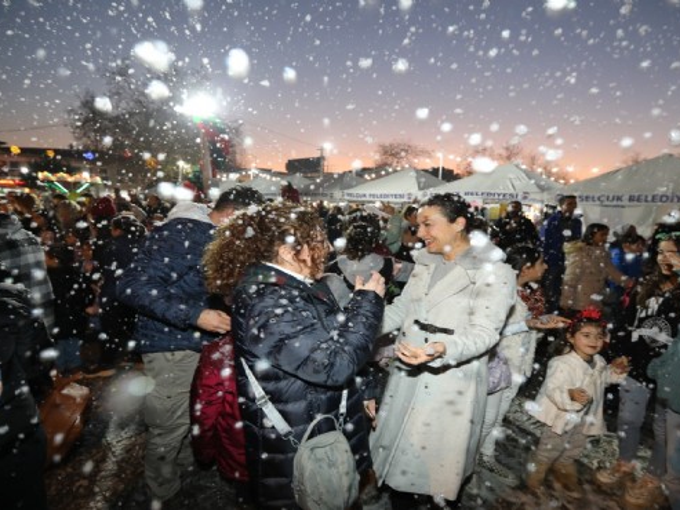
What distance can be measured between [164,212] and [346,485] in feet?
38.8

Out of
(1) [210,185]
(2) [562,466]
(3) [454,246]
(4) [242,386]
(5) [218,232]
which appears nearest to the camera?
(4) [242,386]

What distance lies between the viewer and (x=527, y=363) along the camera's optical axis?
3.95 m

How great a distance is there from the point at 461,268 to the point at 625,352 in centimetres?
218

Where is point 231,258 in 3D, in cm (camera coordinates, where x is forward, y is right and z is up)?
(208, -57, -2)

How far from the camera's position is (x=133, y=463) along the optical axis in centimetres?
376

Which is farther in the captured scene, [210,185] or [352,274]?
[210,185]

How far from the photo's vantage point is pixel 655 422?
310 centimetres

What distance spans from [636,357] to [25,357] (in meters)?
4.49

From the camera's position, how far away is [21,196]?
5.51m

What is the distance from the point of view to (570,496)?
3320mm

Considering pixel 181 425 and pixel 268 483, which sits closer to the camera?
pixel 268 483

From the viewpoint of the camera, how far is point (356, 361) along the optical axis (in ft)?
5.98

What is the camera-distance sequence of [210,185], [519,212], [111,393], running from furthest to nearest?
[210,185] > [519,212] > [111,393]

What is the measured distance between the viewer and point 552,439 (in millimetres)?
3313

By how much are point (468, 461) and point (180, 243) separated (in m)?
2.60

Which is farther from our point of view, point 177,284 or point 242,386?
point 177,284

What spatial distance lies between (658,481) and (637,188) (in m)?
7.48

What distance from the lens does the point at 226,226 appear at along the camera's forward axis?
2.19 m

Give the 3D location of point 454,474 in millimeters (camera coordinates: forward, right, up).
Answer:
(2678, 800, -1530)

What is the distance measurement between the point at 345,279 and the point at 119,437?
2.87 m

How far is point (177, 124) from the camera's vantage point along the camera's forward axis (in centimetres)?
4020

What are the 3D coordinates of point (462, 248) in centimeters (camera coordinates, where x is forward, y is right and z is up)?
(275, 88, 4)
